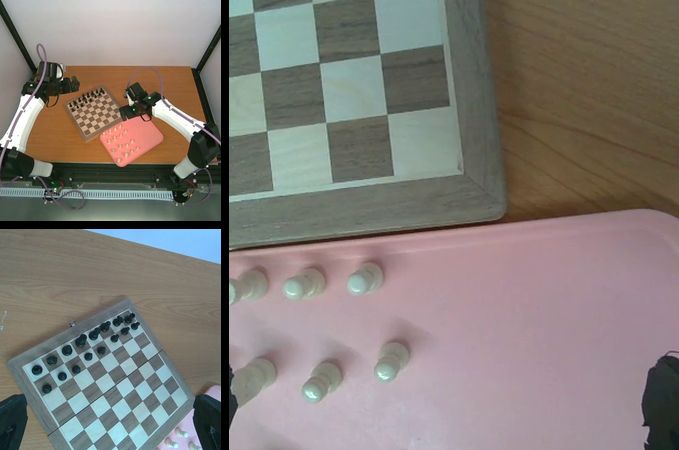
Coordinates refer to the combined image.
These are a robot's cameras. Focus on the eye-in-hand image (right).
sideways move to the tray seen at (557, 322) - Right 0.060 m
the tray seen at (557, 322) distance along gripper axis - 0.109 m
